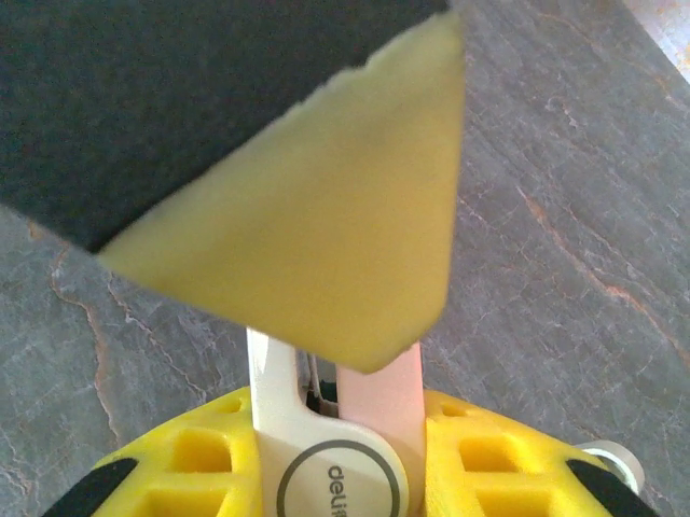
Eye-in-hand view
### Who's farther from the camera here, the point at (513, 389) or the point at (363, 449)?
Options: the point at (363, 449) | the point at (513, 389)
the point at (513, 389)

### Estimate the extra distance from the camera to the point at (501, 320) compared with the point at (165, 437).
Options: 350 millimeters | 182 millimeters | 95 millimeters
182 millimeters

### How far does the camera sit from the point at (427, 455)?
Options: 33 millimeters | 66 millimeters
66 millimeters

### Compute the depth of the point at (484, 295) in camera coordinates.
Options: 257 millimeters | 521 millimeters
257 millimeters

